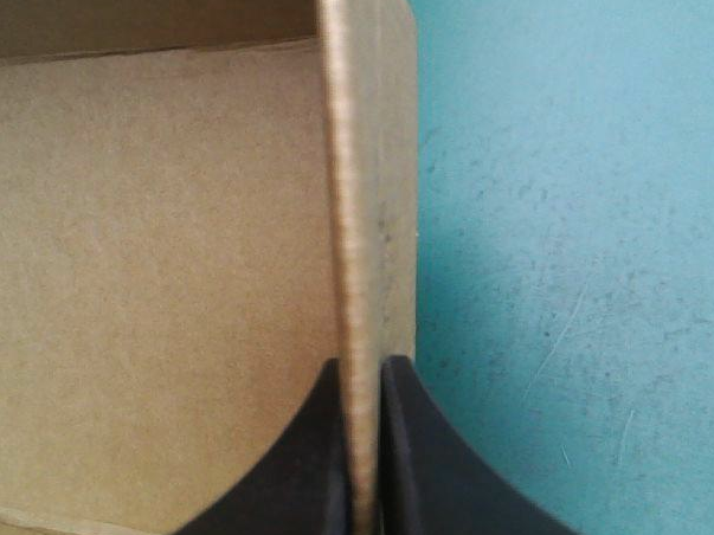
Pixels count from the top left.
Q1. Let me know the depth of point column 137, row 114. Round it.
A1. 8 in

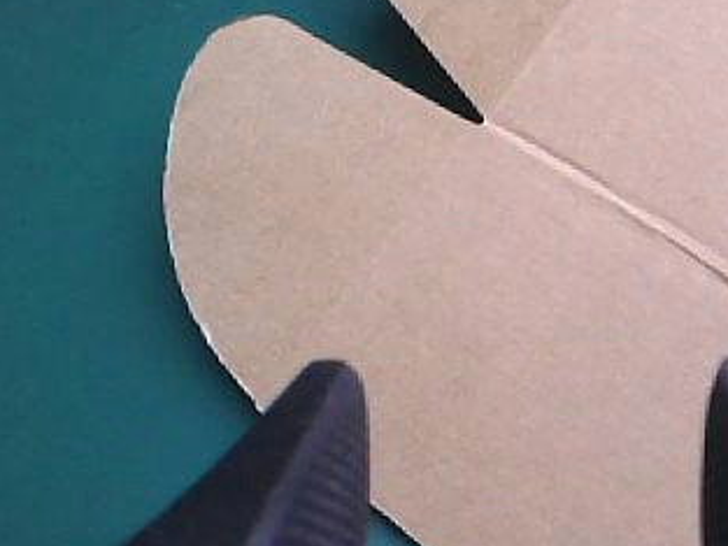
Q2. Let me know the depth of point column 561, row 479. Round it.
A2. 12 in

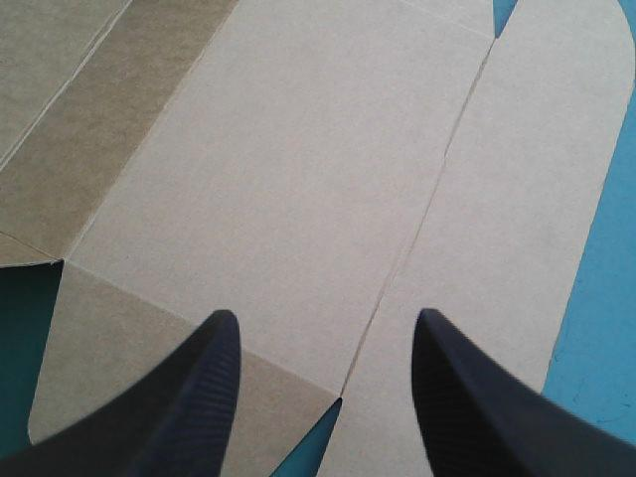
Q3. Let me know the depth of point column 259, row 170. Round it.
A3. 13 in

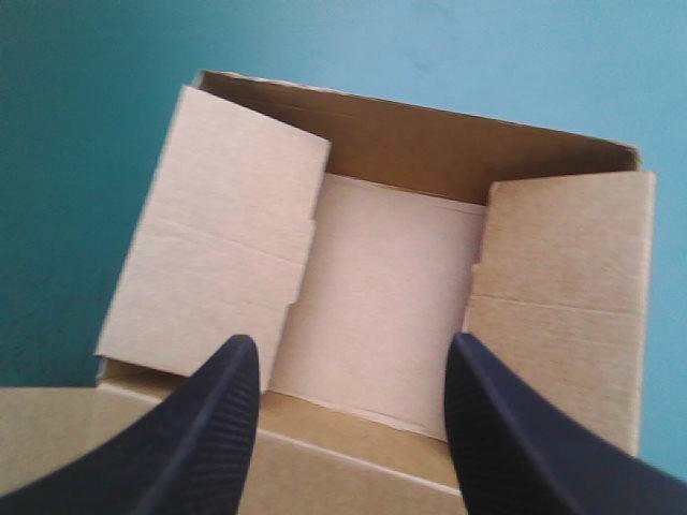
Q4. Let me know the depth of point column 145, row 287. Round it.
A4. 12 in

